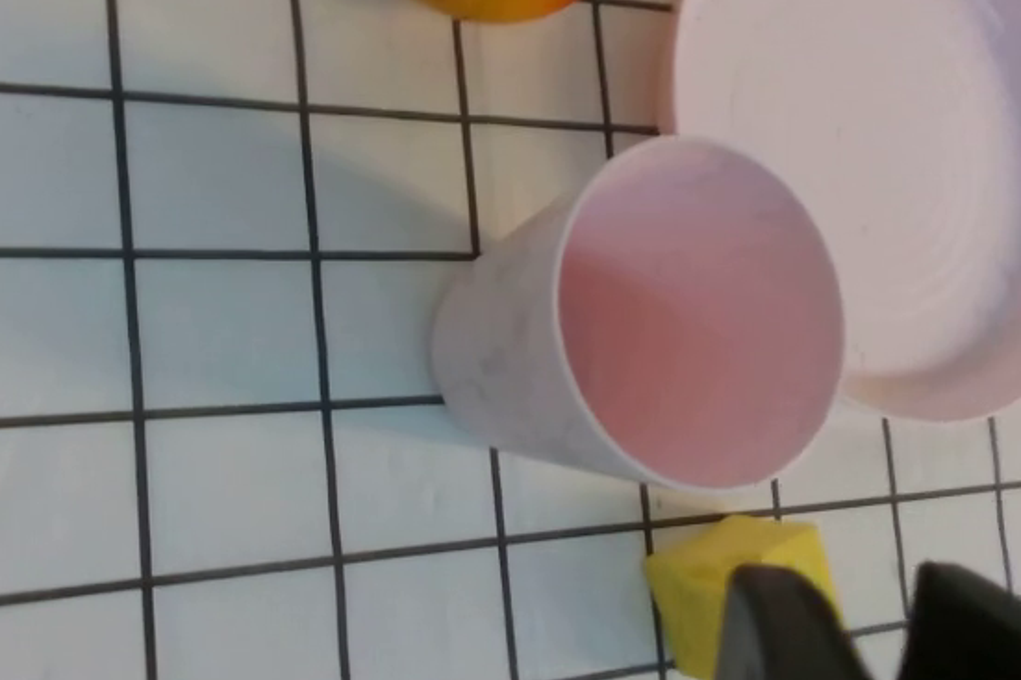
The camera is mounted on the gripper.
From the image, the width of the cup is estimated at 9 cm.
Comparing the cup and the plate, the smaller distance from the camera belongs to the cup.
